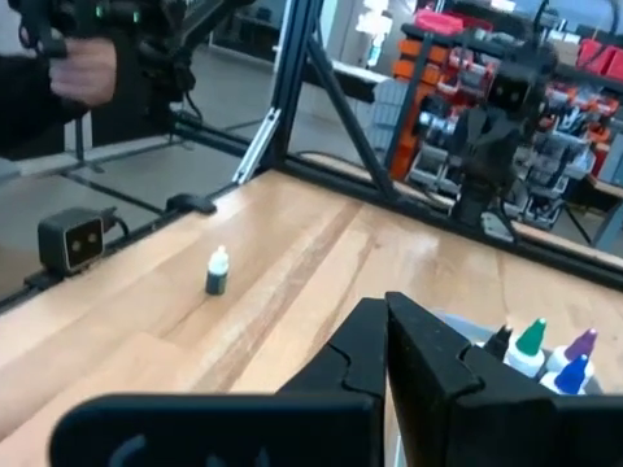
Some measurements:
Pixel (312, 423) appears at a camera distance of 4 cm.
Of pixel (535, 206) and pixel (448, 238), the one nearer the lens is pixel (448, 238).
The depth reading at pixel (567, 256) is 68 cm.
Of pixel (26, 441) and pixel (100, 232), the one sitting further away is pixel (100, 232).
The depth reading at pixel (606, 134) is 193 cm.
